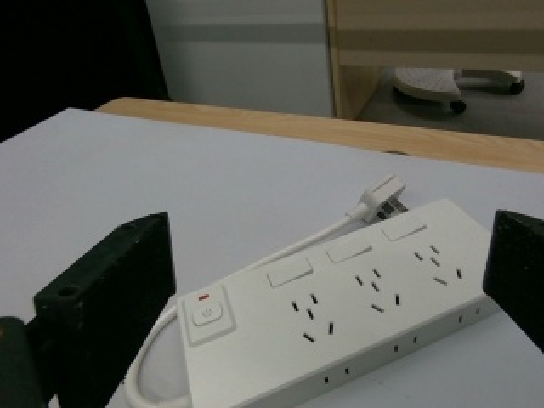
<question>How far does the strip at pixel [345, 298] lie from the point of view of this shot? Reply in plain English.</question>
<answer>The strip at pixel [345, 298] is at a depth of 0.222 meters.</answer>
